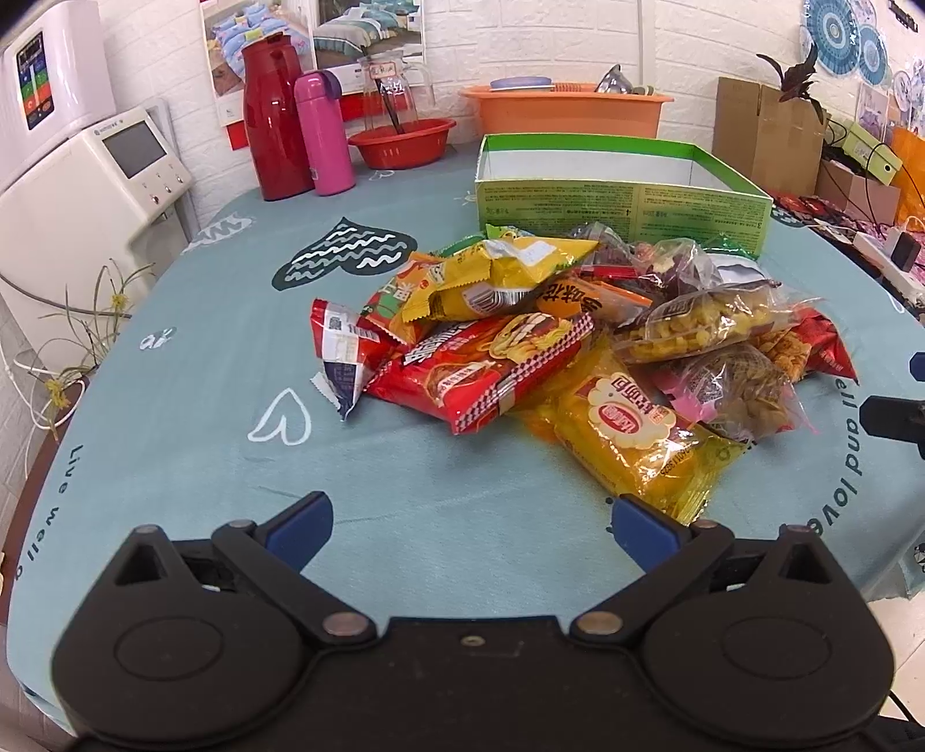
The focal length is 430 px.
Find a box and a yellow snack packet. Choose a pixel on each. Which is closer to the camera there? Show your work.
Box: at (544, 184), depth: about 30.6 cm
Yellow snack packet: at (492, 275), depth: about 22.0 cm
Depths: 22.0 < 30.6
Closer to the camera: yellow snack packet
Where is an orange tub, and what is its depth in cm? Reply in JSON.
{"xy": [573, 108], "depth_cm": 47.6}
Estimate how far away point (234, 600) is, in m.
0.058
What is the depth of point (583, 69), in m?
0.628
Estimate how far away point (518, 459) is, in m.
0.204
